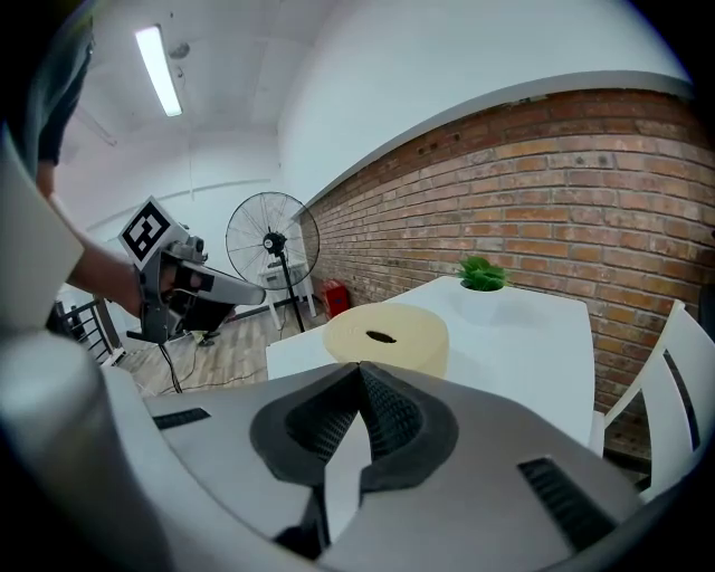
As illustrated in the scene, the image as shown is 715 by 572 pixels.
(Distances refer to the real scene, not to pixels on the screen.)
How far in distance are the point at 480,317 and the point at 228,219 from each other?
119.61 inches

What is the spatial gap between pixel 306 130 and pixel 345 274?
1546 mm

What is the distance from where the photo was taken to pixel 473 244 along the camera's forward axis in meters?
0.625

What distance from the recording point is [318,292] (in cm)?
260.5

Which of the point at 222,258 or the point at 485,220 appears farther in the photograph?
the point at 222,258

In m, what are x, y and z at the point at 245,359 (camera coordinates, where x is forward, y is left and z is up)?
(1.514, 1.200, -0.811)

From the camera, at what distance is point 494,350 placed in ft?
0.907

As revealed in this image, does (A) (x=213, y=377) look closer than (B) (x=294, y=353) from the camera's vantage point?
No

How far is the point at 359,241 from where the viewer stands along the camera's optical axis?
134.0 cm

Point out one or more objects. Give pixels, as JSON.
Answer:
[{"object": "box", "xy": [388, 337]}]

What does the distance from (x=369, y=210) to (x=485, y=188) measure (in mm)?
758

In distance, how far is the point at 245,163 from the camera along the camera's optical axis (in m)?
2.046

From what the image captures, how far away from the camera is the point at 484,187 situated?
1.683ft

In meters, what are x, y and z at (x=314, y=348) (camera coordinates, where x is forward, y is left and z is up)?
(0.397, 0.108, -0.162)

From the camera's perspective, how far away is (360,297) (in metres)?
1.563

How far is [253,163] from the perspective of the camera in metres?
2.109

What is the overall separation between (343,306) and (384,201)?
106.5 cm

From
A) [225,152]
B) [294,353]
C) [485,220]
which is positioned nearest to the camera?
[294,353]
